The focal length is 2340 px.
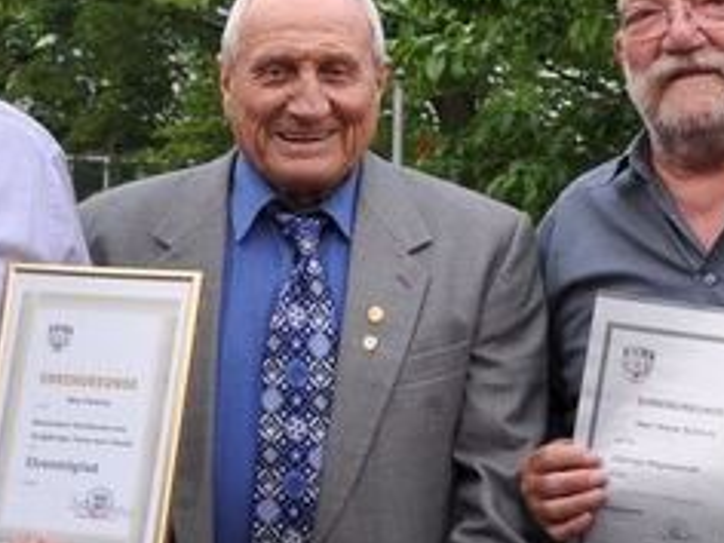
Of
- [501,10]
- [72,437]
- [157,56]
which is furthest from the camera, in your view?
[157,56]

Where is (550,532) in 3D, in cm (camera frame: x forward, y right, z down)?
(446, 36, 49)

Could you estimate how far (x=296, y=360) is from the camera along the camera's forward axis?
14.8 feet

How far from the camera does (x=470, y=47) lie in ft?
36.1

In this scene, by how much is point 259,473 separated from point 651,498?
0.74 metres

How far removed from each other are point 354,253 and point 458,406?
360mm

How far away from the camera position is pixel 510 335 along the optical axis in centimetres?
462

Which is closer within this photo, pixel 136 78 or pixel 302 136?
pixel 302 136

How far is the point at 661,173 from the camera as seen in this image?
483cm

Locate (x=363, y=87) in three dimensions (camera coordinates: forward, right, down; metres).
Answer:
(4.57, 0.00, -0.36)

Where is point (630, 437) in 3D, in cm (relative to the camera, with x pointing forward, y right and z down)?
(441, 50, 31)

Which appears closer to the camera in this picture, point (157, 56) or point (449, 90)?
point (449, 90)

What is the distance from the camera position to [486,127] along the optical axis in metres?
11.4

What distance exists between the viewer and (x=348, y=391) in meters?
4.47

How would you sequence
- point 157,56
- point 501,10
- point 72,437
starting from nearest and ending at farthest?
point 72,437, point 501,10, point 157,56

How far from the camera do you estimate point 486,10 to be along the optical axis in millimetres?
11085

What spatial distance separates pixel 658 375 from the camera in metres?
4.39

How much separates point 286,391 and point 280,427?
7 cm

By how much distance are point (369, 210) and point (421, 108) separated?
11534 mm

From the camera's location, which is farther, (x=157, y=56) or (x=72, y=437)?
(x=157, y=56)

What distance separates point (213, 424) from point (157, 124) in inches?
958

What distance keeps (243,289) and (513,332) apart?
0.54 meters

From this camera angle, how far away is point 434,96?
1217 centimetres
